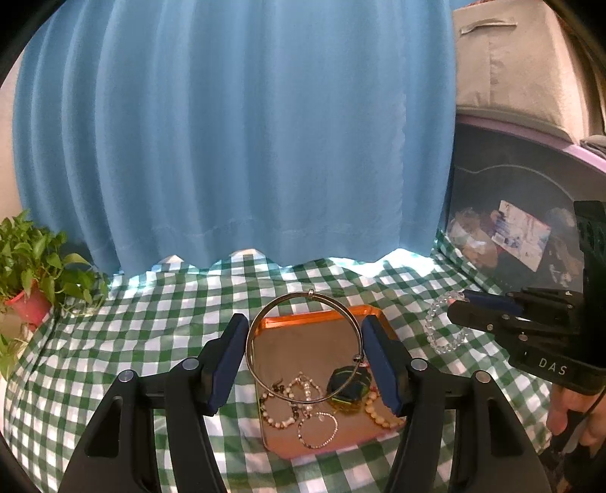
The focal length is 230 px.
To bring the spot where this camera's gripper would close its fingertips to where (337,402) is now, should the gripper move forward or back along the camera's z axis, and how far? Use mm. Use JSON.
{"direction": "forward", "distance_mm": 159}

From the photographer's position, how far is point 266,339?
0.40 metres

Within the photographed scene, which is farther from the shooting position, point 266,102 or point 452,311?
point 266,102

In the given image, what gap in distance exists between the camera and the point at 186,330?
1.294 feet

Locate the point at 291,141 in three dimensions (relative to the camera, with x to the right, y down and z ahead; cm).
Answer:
(-2.5, -22.4, 41.5)

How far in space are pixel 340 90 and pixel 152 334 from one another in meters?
0.61

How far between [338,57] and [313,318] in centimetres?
52.7

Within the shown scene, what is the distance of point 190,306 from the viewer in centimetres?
45.5

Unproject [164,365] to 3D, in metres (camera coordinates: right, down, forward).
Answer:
(-0.242, 0.188, 0.320)

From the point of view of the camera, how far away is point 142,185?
42.8cm

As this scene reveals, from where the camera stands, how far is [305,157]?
44.0 centimetres

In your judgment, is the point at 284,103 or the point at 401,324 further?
the point at 401,324

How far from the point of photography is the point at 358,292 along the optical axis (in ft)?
1.66

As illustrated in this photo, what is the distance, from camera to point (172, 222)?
1.624 feet

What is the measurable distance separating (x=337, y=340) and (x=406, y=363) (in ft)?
1.14

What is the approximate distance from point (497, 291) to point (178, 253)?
829 millimetres

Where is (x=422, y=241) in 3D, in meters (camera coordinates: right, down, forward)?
(0.327, -0.043, 0.585)

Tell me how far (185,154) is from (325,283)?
41.7cm

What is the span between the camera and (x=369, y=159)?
1.485 feet

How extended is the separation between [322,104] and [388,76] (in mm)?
166

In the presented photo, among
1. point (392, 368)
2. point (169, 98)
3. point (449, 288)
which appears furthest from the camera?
point (449, 288)

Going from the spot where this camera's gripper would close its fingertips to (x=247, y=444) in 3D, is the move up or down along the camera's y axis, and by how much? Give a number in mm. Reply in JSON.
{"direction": "down", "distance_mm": 212}

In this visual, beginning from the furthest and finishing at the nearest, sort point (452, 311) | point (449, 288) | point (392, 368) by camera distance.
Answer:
1. point (449, 288)
2. point (452, 311)
3. point (392, 368)

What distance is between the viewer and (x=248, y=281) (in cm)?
53.1

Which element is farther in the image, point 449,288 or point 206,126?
point 449,288

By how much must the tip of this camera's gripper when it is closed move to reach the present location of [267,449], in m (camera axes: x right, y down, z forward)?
(-0.047, 0.217, 0.094)

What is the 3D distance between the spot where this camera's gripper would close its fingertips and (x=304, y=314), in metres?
0.31
